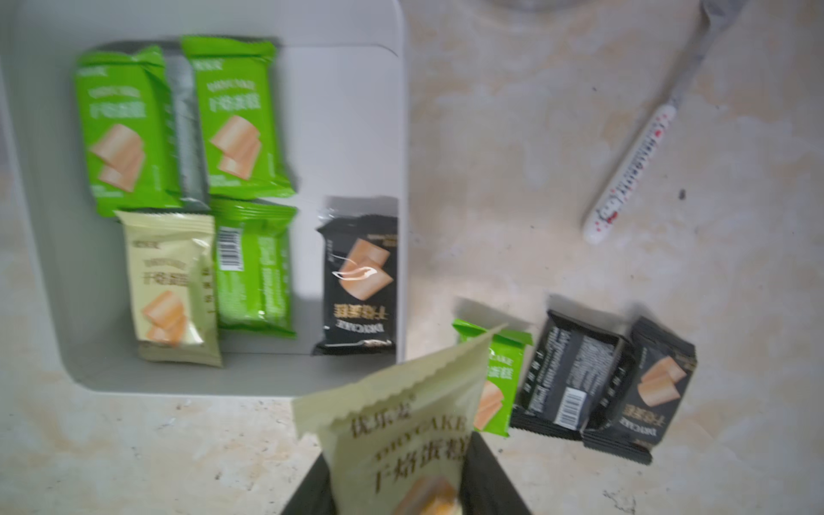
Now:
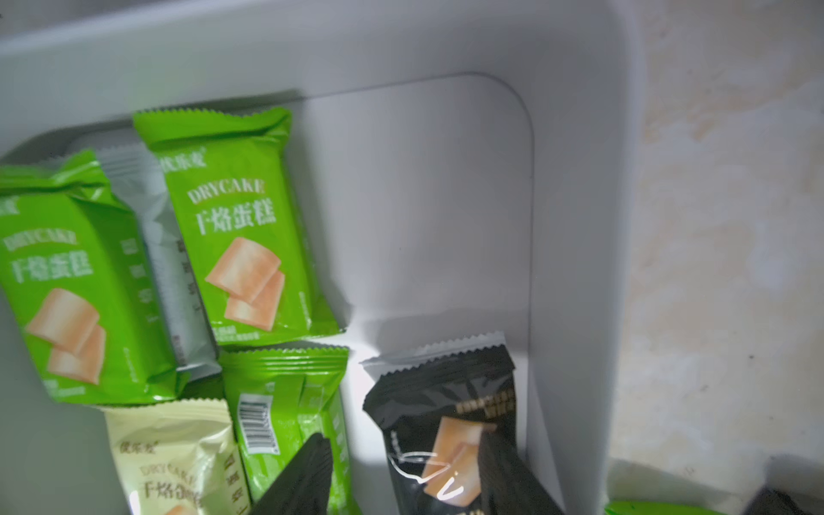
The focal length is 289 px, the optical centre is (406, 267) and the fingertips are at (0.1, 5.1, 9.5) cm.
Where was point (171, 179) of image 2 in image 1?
[199, 76]
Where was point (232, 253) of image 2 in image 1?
[229, 125]
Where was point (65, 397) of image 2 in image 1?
[106, 197]
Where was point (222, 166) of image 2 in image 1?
[231, 71]
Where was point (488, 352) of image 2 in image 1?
[386, 217]
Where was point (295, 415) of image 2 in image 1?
[257, 238]
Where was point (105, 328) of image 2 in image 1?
[145, 152]
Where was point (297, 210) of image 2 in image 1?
[273, 106]
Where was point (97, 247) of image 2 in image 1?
[152, 101]
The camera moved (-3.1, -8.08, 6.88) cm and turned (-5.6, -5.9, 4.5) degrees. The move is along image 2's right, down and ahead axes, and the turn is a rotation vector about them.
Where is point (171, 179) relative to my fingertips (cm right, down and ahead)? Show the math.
In image 1: (199, 76)
Lens distortion: small, but non-square pixels can throw off triangulation
Depth by eye: about 8.8 cm
Right of the camera: about -7.2 cm
Down from the camera: about -2.5 cm
Offset = (right, down, depth) - fingertips = (-7.2, -2.5, 8.8) - (0.1, 5.1, 9.5) = (-7.3, -7.6, -0.7) cm
If I closed now, would that point be between the fingertips? no
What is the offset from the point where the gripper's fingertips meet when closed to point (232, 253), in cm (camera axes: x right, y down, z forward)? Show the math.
In image 1: (229, 125)
Lens distortion: small, but non-square pixels can throw off triangulation
Depth by eye: about 9.4 cm
Right of the camera = (x - centre x) * depth / focal length = (232 - 406) * 9.4 / 289 = -5.7 cm
Down from the camera = (y - centre y) * depth / focal length = (253 - 267) * 9.4 / 289 = -0.5 cm
Offset = (right, down, depth) - fingertips = (-5.7, -0.5, 9.4) - (0.1, 5.1, 9.5) = (-5.8, -5.6, -0.1) cm
If I closed now, would that point be between the fingertips? no
